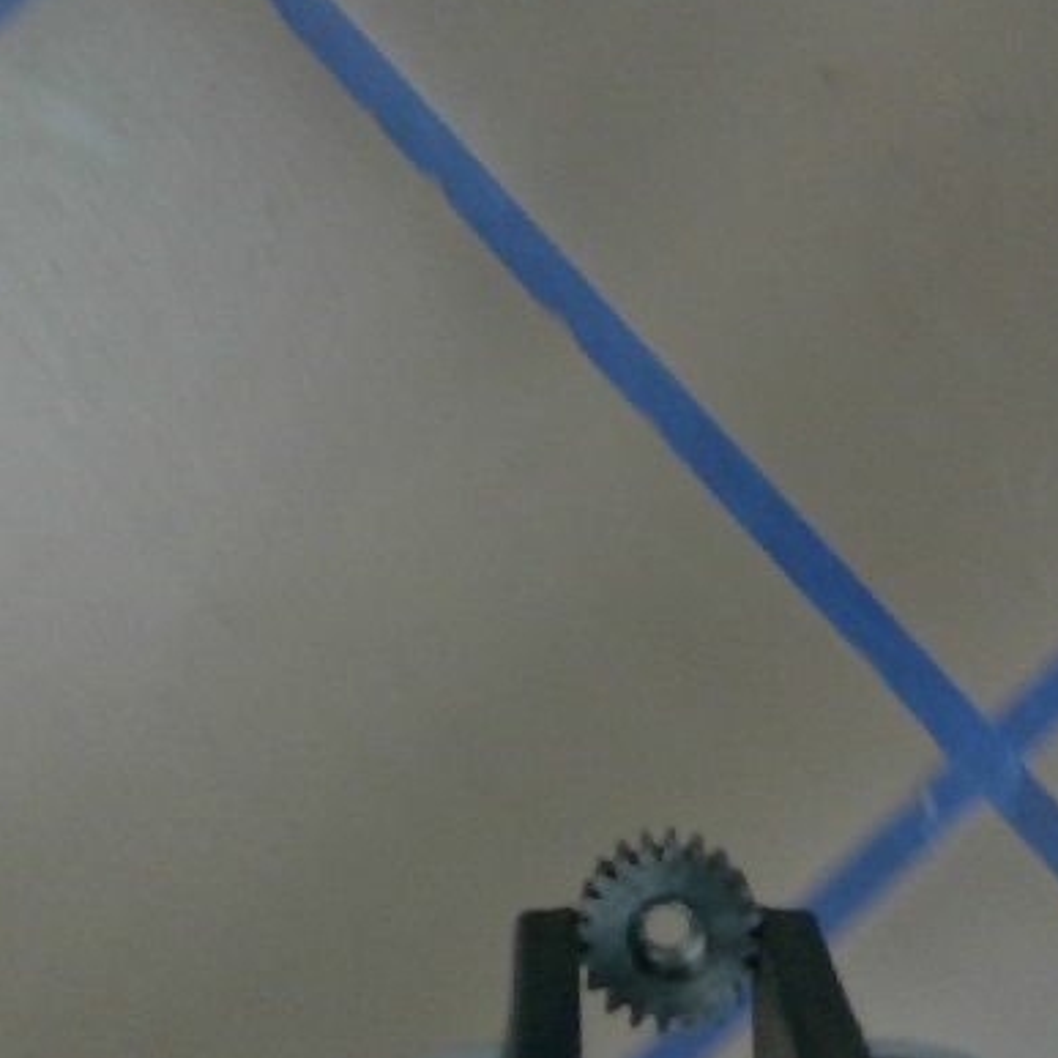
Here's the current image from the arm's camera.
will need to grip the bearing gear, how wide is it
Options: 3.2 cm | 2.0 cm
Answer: 2.0 cm
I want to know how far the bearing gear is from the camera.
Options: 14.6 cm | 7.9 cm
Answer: 14.6 cm
